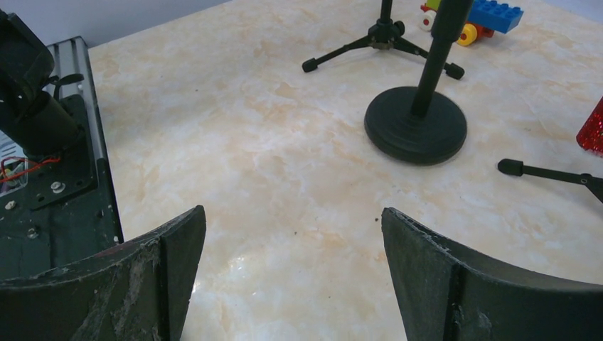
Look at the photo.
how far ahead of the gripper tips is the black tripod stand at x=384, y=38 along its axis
34.6 cm.
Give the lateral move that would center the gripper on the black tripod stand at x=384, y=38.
Right: 12.2 cm.
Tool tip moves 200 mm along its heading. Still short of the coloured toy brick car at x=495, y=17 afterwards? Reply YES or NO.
YES.
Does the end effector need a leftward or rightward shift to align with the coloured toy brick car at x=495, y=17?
Right.
